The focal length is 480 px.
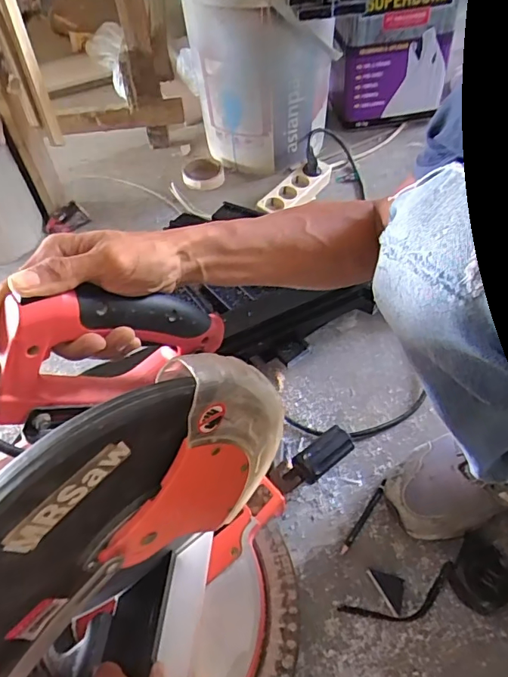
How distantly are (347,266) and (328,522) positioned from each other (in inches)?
12.48

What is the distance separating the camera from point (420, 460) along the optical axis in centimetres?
57.3

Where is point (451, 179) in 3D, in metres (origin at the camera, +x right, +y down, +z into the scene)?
(0.119, -0.096, 0.291)

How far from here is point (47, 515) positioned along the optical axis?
0.946 feet

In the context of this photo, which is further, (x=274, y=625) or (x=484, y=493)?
(x=484, y=493)

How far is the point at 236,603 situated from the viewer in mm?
479

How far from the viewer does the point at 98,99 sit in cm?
130.1

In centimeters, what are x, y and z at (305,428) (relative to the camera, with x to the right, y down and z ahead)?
(7.1, 12.3, 66.2)

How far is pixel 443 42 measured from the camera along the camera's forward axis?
3.171ft

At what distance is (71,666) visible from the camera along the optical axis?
424mm

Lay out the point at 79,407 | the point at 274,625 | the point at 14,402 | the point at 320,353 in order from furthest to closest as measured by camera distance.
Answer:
the point at 320,353 → the point at 274,625 → the point at 79,407 → the point at 14,402

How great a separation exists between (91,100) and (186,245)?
114.0cm

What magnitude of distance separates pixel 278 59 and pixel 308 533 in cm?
77.5

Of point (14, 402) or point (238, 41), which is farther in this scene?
point (238, 41)

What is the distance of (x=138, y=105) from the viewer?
1014mm

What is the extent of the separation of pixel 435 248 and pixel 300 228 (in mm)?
178

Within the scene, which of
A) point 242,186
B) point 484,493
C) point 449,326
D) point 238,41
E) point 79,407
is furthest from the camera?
point 242,186

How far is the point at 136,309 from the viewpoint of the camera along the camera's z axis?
36.7 cm

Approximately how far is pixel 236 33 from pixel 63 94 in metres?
0.70

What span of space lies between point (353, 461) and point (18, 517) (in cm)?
44.5

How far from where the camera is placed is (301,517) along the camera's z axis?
59.0 cm

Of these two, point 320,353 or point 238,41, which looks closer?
point 320,353

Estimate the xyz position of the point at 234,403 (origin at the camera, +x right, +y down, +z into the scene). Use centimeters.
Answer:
(-1.3, 4.5, 33.3)
